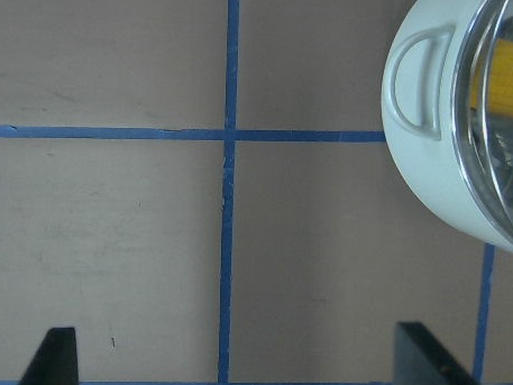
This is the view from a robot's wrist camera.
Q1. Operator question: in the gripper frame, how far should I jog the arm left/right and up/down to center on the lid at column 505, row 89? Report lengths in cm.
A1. Right by 21.0 centimeters; up by 7.8 centimeters

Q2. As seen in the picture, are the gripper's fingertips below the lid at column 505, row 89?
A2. Yes

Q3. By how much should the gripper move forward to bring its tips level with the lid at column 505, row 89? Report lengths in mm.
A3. Roughly 215 millimeters

